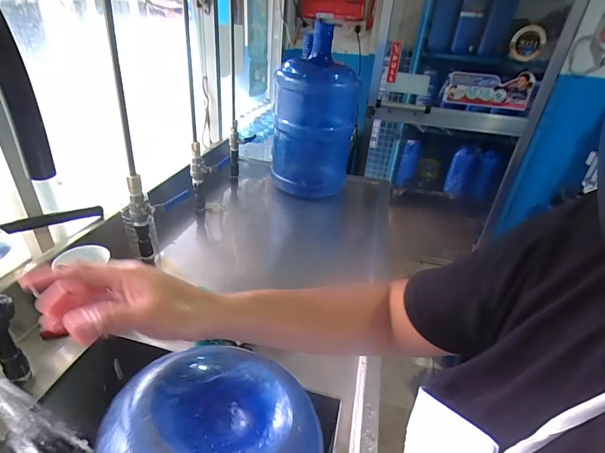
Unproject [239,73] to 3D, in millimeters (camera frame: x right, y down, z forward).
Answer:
(-242, -588, 1309)

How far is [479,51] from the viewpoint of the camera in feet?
7.655

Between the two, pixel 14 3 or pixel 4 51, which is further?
pixel 14 3

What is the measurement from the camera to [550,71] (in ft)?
5.544

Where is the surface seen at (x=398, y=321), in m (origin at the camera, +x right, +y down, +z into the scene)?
(0.104, 0.102, 0.368)

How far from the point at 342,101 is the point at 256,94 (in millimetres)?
610

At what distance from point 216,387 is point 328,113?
2.749 ft

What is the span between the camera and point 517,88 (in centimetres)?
176.1

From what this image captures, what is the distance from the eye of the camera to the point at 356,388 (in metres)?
0.550

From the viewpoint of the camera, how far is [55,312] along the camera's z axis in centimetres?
29.5

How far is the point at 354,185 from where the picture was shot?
1.162 meters

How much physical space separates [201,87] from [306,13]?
89.9 cm

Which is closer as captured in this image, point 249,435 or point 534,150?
point 249,435

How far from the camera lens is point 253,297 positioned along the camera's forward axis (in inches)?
12.79

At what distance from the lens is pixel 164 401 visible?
0.397 m

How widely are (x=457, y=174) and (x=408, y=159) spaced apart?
1.431 ft

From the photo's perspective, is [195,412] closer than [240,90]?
Yes

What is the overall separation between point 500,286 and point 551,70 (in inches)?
77.20

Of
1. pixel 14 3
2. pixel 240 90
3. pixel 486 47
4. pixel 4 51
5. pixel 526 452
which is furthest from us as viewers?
pixel 486 47

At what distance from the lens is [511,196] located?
1.946 m

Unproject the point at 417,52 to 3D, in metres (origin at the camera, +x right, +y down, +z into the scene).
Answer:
(0.849, -1.292, 2.523)

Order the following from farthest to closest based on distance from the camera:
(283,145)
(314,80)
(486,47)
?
(486,47), (283,145), (314,80)

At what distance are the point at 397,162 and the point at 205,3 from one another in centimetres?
168.0
